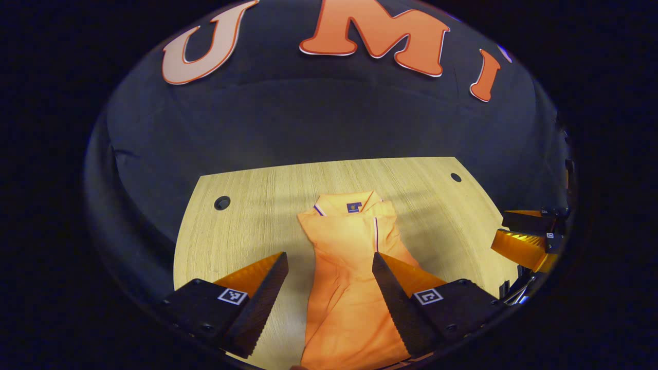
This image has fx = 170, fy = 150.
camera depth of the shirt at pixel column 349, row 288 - 26.8 cm.
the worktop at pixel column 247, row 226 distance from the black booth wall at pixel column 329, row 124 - 36.4 cm.
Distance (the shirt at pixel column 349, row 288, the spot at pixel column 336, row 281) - 3.0 cm.
